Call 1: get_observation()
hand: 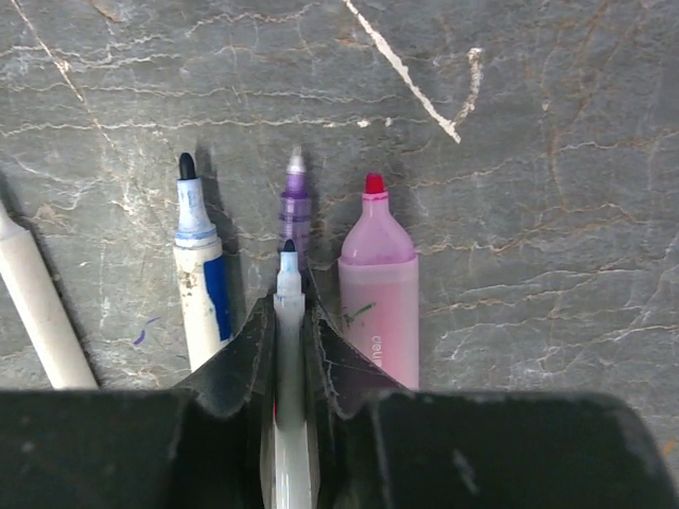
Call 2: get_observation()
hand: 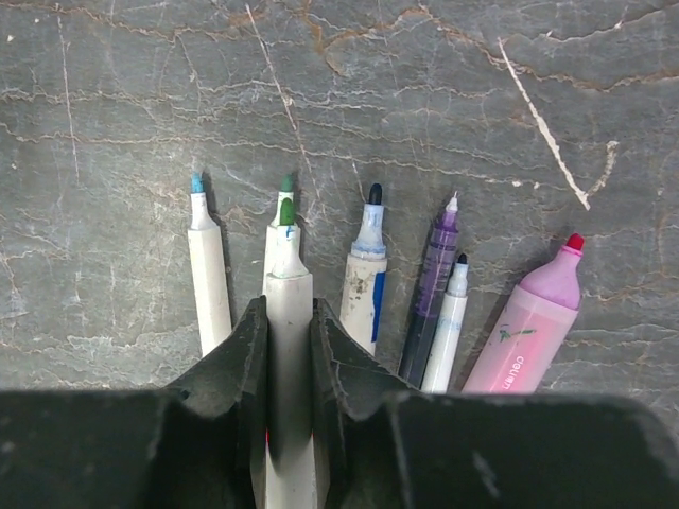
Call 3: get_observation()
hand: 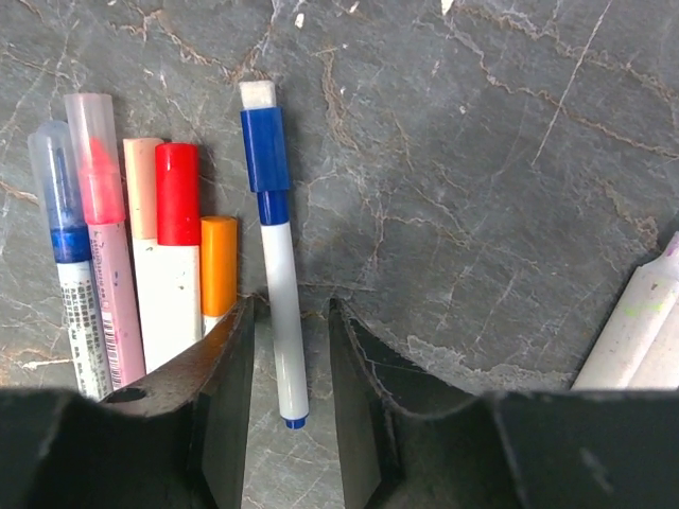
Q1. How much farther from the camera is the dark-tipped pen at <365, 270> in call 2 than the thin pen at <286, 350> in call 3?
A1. 23 millimeters.

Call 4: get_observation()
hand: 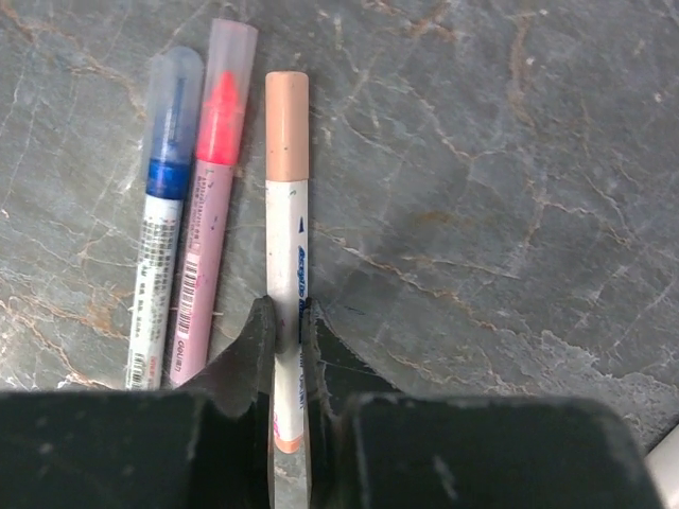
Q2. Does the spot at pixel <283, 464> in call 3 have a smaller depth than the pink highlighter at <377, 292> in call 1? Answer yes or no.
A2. No.

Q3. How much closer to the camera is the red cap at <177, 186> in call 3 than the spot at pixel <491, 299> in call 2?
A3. 53 millimeters.

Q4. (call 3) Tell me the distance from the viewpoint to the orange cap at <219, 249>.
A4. 137 millimeters.

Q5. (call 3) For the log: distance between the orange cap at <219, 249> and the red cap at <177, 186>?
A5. 22 millimeters.

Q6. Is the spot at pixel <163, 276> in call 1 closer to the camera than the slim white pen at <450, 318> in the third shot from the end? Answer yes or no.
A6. Yes.

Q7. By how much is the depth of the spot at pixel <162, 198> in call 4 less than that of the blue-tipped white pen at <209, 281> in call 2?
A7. 39 millimeters.

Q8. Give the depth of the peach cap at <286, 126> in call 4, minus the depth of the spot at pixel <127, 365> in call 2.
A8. -59 millimeters.

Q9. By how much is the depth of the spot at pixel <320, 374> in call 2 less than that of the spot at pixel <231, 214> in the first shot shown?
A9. 54 millimeters.

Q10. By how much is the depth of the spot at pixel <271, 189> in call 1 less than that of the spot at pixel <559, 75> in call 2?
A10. 27 millimeters.

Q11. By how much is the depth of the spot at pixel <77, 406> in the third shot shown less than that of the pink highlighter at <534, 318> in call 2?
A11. 136 millimeters.

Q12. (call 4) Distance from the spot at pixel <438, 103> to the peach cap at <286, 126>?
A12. 44 millimeters.

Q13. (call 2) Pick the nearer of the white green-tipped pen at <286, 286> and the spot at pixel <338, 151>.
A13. The white green-tipped pen at <286, 286>.

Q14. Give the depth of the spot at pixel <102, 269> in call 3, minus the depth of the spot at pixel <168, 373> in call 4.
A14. -21 millimeters.

